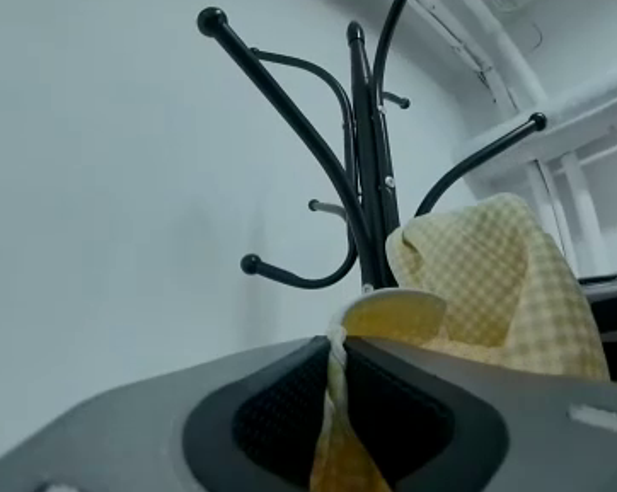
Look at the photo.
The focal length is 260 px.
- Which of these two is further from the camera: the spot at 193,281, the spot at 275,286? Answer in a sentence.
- Of the spot at 193,281 and the spot at 275,286, the one farther from the camera is the spot at 275,286.
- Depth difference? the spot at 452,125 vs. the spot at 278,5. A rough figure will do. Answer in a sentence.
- The distance from the camera to the spot at 452,125 exceeds that to the spot at 278,5 by 51 cm.
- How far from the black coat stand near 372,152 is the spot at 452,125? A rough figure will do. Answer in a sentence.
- The spot at 452,125 and the black coat stand near 372,152 are 145 cm apart.
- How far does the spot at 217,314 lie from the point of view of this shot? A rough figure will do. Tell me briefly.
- The spot at 217,314 is at a depth of 50 cm.
